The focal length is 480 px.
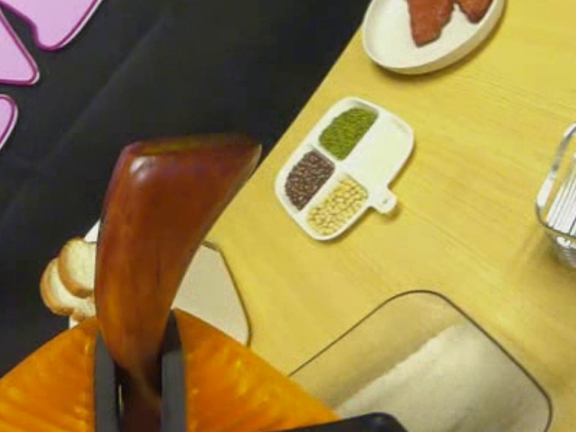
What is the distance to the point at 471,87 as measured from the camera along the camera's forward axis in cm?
43.2

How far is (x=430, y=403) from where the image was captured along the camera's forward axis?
325mm

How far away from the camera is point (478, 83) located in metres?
0.427

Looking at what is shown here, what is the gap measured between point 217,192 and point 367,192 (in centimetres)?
38.7

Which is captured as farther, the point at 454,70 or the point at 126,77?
the point at 126,77

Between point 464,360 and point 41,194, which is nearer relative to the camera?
point 464,360

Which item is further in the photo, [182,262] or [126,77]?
[126,77]

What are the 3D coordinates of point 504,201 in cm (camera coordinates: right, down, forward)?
(18.8, -0.1, 36.6)

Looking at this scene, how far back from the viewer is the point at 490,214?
37.2 centimetres

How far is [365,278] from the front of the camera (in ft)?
1.441

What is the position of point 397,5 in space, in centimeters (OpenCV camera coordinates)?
(16.3, -29.3, 54.1)

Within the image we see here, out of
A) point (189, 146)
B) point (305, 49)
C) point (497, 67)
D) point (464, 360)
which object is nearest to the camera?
point (189, 146)

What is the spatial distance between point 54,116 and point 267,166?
316mm

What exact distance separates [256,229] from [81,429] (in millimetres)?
505

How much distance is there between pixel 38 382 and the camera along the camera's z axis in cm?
9.6

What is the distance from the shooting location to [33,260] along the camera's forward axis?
66.3 centimetres

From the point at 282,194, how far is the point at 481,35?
31.3cm

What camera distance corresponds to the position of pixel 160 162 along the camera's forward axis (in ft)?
0.292

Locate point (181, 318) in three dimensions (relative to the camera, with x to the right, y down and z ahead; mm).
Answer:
(-30, 37, 138)

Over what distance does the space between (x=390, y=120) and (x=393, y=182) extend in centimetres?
7.9

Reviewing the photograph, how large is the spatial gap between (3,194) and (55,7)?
0.328m

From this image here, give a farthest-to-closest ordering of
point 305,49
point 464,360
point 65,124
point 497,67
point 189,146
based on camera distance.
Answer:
point 305,49 → point 65,124 → point 497,67 → point 464,360 → point 189,146

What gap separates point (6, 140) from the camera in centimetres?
56.1
